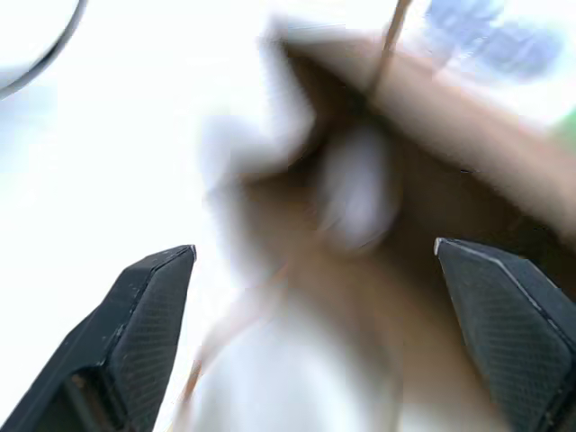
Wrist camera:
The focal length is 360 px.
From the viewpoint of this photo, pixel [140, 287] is 69 mm away.
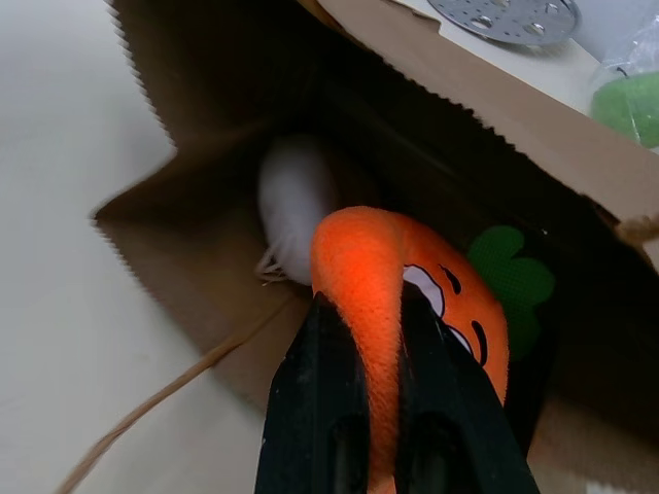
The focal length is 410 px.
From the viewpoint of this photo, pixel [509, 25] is 416 mm away.
